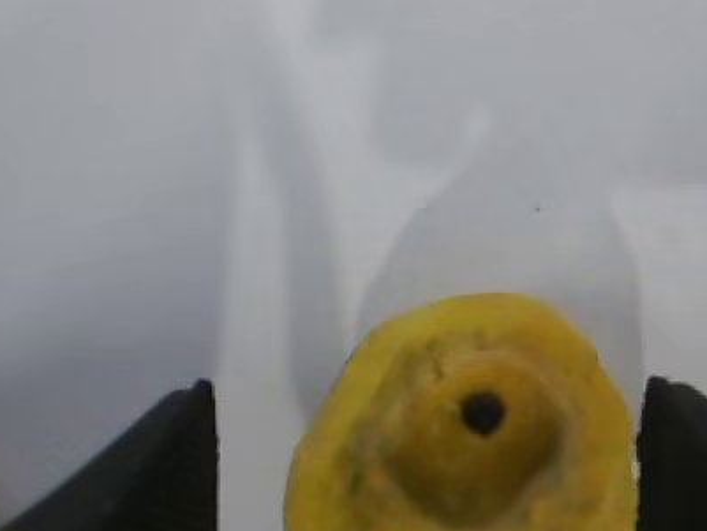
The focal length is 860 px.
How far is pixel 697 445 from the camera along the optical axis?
0.313ft

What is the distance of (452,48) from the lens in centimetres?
22.1

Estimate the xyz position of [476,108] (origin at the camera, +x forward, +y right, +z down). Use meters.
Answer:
(0.217, 0.031, -0.040)

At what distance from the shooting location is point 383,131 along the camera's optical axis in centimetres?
22.4

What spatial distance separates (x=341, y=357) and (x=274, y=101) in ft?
0.234

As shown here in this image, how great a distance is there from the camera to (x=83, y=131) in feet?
0.826

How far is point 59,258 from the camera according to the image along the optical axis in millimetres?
249

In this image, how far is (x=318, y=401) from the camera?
220 millimetres

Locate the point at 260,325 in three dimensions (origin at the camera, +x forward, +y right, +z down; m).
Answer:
(0.228, -0.024, 0.016)

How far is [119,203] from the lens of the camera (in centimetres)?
24.5

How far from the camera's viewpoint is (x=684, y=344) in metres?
0.196

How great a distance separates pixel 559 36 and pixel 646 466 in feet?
0.432

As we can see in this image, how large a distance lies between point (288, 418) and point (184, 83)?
3.80 inches

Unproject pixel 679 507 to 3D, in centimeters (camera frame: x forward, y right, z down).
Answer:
(10.0, 3.9, 2.9)

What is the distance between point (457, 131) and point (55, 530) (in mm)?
155

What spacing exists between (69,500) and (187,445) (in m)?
0.019

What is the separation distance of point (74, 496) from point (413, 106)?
0.501 ft

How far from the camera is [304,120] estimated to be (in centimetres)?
23.2
